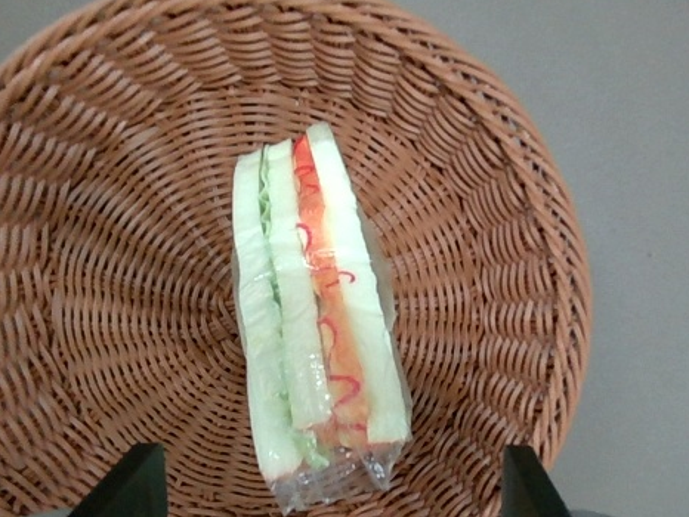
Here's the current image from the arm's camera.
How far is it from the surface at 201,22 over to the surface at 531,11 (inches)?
About 6.3 inches

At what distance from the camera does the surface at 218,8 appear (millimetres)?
About 239 millimetres

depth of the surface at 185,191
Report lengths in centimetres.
About 28.4 centimetres

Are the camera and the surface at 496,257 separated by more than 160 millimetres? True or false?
True

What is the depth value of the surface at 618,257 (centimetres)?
About 29.6 centimetres

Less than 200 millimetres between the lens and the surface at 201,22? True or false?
False

